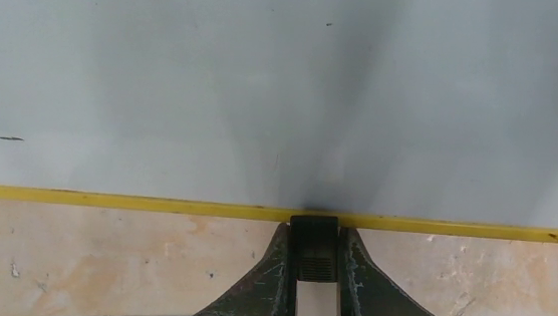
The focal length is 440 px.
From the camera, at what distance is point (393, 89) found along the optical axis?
0.095 metres

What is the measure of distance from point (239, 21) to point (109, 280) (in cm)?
11.5

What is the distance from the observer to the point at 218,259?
0.515 feet

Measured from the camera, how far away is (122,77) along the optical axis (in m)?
0.105

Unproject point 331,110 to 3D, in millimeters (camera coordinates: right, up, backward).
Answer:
(13, 11, -103)

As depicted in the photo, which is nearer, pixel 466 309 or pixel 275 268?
pixel 275 268

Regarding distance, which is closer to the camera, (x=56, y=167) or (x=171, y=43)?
(x=171, y=43)

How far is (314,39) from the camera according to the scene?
0.089 metres

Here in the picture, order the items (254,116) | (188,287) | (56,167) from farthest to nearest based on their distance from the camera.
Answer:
(188,287), (56,167), (254,116)

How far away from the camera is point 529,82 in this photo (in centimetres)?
8.7

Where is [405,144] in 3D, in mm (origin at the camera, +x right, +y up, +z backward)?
(33, 3, -108)

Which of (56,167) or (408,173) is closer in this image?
(408,173)

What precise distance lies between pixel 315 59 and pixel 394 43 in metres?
0.017

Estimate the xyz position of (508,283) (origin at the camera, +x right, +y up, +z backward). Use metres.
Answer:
(0.080, -0.044, -0.141)

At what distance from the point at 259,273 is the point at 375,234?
0.062m

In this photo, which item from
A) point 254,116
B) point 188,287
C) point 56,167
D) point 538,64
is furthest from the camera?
point 188,287

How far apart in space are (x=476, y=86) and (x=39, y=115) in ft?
0.355

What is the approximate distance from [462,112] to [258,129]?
0.163 ft

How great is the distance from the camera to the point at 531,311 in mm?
140

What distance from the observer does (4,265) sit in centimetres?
16.8

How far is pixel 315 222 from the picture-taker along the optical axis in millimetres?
134

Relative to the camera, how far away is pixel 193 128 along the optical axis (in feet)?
0.377
